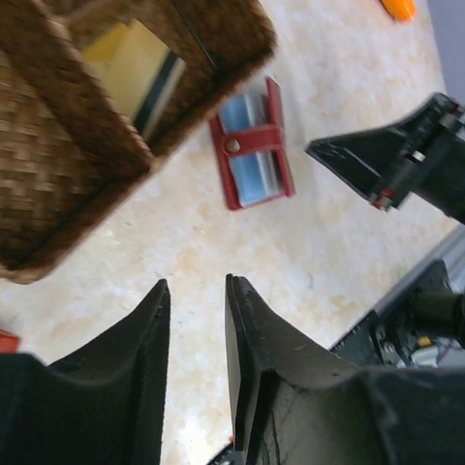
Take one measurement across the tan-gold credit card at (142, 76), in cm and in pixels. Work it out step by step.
True span ≈ 7.0 cm
Opposite edges: (104, 36), (167, 103)
Apparent span = sqrt((167 - 104)^2 + (103 - 36)^2) = 92 px
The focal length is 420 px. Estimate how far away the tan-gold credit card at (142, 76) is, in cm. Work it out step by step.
Depth = focal length * true span / apparent span = 420 * 7.0 / 92 = 32.0 cm
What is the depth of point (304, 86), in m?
0.461
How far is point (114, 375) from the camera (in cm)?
6.7
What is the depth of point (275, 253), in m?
0.429
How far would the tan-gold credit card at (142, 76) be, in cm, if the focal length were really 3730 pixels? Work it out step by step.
Depth = focal length * true span / apparent span = 3730 * 7.0 / 92 = 283.8 cm
